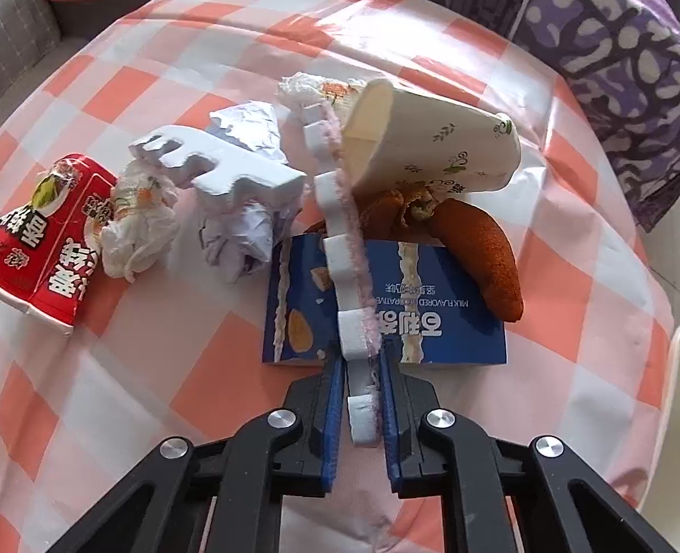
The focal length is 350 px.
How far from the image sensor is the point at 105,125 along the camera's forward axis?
0.663 feet

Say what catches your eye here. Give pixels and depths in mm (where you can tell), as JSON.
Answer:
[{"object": "notched white foam strip", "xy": [337, 208], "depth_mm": 123}, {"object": "tipped floral paper cup", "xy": [442, 145], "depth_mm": 123}, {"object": "orange-checked tablecloth", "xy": [232, 379], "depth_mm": 148}, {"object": "blue snack box", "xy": [425, 322], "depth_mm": 141}, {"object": "red noodle cup", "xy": [41, 242]}, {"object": "brown peel", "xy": [485, 256], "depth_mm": 135}]

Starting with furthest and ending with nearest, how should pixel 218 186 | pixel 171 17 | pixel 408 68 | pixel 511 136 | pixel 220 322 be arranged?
pixel 171 17 > pixel 408 68 > pixel 220 322 > pixel 511 136 > pixel 218 186

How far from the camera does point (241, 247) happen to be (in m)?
0.129

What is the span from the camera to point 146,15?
0.255 m

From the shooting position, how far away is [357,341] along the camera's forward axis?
10.7cm

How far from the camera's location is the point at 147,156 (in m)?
0.133

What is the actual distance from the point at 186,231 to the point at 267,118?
7.2cm

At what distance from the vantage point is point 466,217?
0.144 m

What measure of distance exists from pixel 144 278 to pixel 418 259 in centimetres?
13.8

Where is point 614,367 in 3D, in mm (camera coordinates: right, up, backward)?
(152, -53, -147)

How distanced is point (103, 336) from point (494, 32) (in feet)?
1.321

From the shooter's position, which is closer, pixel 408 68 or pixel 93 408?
pixel 93 408

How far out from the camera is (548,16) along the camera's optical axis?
0.241 metres

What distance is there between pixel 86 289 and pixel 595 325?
286 mm

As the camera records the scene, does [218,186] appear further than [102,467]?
No

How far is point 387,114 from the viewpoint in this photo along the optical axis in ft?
0.357

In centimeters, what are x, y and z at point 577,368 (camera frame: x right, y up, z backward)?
(12.2, -4.9, -14.7)
